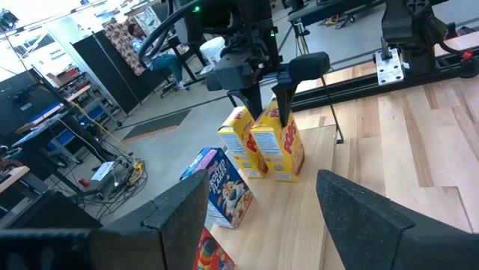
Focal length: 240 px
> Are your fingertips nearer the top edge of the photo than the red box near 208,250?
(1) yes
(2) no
1
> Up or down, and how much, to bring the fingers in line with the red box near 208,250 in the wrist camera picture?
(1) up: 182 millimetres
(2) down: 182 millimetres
2
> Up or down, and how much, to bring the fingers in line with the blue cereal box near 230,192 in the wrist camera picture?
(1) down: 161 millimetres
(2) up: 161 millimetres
1
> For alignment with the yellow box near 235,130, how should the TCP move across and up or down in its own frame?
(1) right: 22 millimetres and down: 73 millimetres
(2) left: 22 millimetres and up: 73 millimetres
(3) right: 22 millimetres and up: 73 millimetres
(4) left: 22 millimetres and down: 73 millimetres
4
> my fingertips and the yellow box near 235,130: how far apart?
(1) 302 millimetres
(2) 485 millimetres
1
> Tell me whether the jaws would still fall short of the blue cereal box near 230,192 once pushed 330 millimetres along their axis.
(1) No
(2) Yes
1
